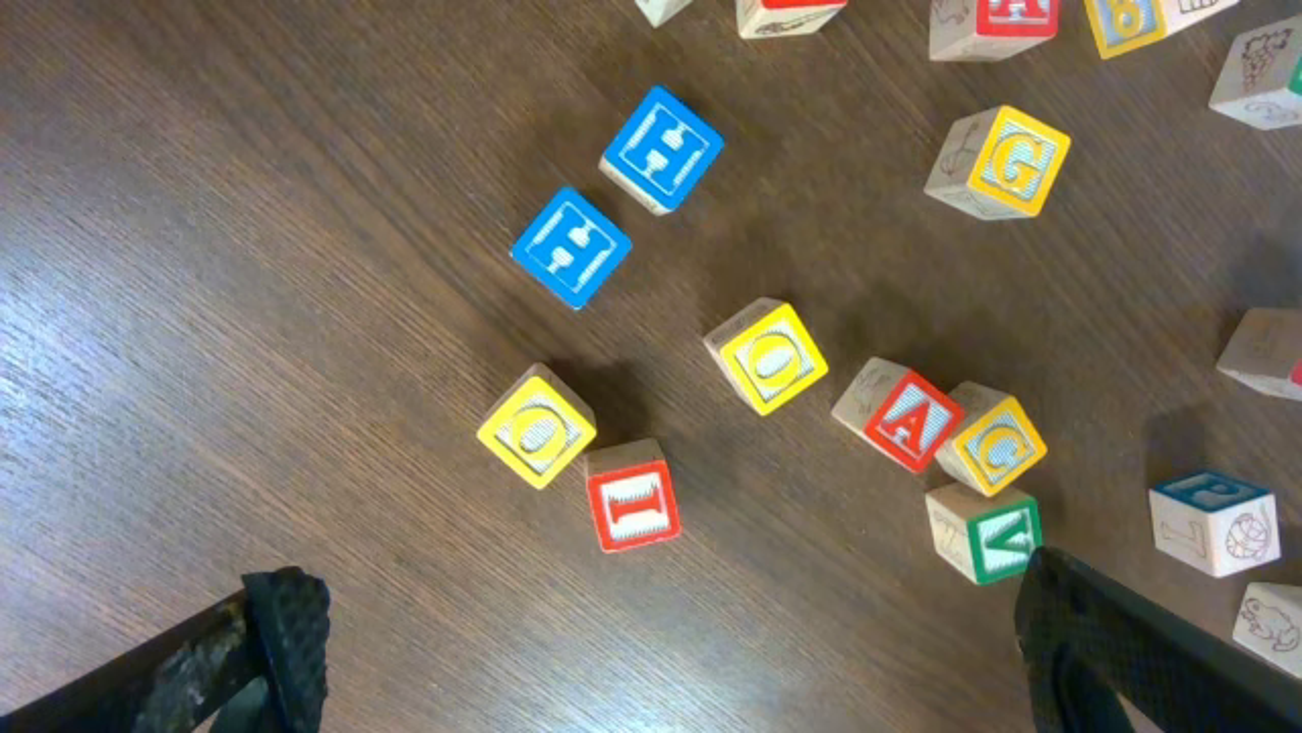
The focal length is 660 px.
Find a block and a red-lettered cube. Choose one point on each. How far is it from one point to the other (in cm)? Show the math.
Block: at (761, 347), depth ~ 23.4 cm
Red-lettered cube: at (631, 485), depth ~ 23.6 cm
Difference across the image ~ 6.7 cm
Depth difference = 23.6 - 23.4 = 0.2 cm
Straight-line distance = sqrt(difference across the image**2 + depth difference**2) = sqrt(6.7**2 + 0.2**2) = 6.7 cm
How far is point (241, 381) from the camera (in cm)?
24.4
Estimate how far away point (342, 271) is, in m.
0.242
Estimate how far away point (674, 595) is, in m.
0.278
